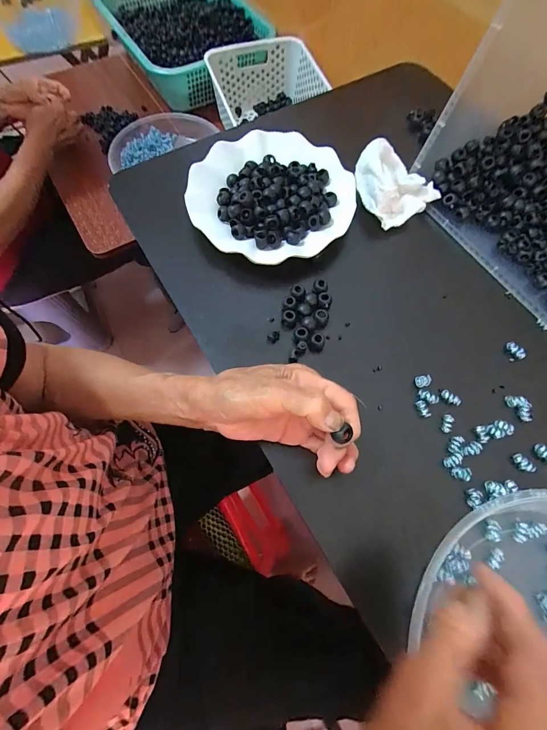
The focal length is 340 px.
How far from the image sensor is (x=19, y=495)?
199 mm

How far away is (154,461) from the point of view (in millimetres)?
398

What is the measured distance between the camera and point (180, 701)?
0.39 meters

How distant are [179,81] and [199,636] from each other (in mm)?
993

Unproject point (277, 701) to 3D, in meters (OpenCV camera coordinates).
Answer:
(0.005, 0.399, 0.403)

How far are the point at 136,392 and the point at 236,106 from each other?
78.8 cm

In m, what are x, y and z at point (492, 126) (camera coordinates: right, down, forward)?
(0.237, -0.258, 0.368)

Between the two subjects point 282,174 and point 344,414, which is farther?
point 282,174

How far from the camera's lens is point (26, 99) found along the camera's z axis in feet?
2.40

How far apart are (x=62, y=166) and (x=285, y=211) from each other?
65.1 cm

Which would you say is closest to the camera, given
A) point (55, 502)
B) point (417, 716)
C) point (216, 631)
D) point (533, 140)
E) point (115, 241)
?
point (417, 716)

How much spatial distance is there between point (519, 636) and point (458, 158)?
1.407ft

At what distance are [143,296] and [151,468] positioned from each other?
1017 millimetres

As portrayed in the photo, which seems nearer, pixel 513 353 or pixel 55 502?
pixel 55 502

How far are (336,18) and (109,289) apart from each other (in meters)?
1.02

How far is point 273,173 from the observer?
14.55 inches

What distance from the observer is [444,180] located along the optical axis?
14.86 inches

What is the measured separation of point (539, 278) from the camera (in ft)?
1.14

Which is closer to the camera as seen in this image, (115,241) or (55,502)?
(55,502)

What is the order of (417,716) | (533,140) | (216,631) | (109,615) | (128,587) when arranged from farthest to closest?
(216,631) > (533,140) > (128,587) > (109,615) > (417,716)

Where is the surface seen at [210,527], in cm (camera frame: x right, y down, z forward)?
(-9.1, 23.5, 49.1)

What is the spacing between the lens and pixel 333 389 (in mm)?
255

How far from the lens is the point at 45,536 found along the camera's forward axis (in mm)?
203
